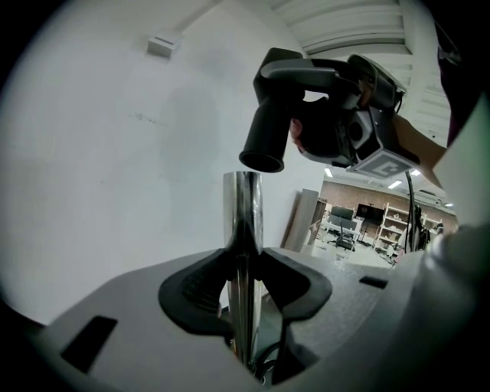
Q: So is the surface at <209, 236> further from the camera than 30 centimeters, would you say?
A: yes
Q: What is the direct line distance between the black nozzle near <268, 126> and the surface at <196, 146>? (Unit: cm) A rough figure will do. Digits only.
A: 33
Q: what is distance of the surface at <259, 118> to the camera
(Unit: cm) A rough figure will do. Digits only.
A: 9
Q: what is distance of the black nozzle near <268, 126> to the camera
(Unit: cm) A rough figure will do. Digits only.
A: 8
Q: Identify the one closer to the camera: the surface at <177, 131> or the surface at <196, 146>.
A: surface at <177, 131>
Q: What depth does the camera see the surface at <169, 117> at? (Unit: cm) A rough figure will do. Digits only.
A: 26
